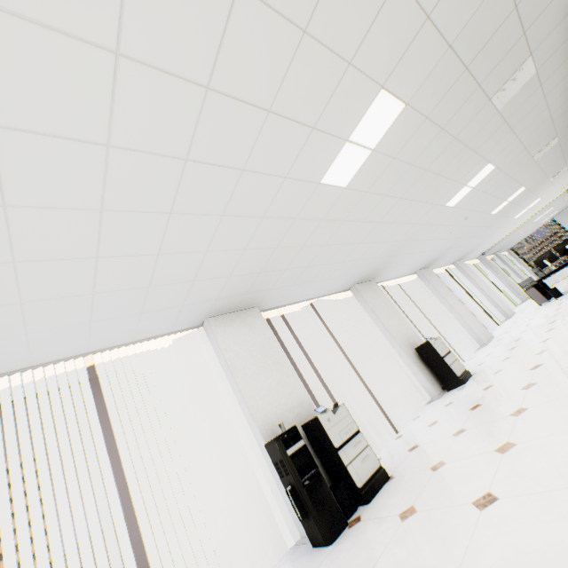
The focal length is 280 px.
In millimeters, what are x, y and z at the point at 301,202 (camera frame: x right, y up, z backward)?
(195, 916, -3205)

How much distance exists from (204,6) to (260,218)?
176 cm

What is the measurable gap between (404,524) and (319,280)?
377 cm

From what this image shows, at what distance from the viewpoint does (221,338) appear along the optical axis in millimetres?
4211

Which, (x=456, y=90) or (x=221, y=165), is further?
(x=456, y=90)

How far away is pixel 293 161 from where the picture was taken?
104 inches

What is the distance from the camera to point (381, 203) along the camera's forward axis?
425 centimetres

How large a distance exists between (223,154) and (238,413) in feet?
10.9

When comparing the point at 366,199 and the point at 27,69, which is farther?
the point at 366,199

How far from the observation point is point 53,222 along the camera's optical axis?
6.34 ft

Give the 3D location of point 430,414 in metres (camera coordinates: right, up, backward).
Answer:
(2.62, -2.34, -5.07)

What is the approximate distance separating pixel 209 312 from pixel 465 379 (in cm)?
527

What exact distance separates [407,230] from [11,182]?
5913 millimetres

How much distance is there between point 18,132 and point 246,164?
1.41 metres

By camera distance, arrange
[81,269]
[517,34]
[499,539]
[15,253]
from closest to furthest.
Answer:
[499,539] → [15,253] → [81,269] → [517,34]

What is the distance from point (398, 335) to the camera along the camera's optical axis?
6.59 meters

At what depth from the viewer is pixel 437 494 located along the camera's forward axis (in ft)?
8.23

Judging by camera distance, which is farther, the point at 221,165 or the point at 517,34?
the point at 517,34

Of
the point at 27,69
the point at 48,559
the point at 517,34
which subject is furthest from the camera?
the point at 48,559

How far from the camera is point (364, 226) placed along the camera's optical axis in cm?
460

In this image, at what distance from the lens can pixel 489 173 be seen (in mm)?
5645

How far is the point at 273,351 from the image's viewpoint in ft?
14.9

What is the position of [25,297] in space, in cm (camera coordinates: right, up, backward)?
(-210, -11, -230)
